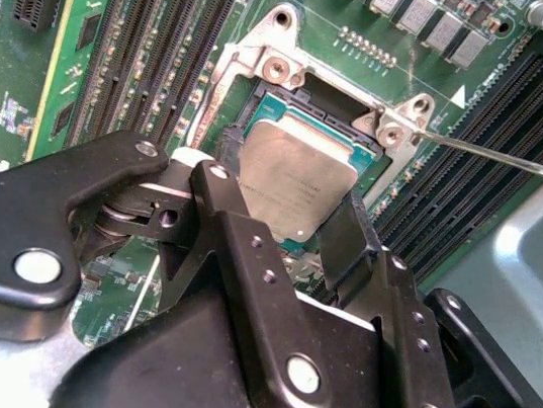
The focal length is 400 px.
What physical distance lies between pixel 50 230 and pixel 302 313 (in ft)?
0.15

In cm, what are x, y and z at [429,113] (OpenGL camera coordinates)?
(5.5, 3.1, -14.3)

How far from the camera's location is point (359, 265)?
12.5 cm

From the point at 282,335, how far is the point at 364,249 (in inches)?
2.59

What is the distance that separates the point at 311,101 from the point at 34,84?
95mm

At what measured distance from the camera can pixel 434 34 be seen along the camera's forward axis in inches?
4.83

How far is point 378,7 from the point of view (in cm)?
11.8

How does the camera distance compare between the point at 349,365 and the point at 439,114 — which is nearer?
the point at 349,365

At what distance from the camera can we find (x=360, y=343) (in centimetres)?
8.4

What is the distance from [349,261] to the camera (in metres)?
0.13

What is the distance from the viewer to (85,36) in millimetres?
111

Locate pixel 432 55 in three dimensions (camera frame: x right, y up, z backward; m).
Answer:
(0.052, 0.048, -0.132)

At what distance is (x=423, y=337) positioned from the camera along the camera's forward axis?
3.50 inches

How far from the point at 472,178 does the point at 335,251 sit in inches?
2.48

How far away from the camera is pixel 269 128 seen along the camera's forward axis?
133mm

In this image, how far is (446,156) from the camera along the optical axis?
14.8 centimetres

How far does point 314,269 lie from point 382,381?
0.331ft

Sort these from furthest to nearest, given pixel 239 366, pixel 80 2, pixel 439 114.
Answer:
pixel 439 114 > pixel 80 2 > pixel 239 366

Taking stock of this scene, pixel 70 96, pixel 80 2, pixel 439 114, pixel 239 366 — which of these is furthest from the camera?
pixel 439 114

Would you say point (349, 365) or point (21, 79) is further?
point (21, 79)

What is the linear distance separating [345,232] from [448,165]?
48 mm

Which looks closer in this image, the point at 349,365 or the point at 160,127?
the point at 349,365

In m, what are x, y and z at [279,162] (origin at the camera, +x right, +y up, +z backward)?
(0.003, 0.014, -0.140)
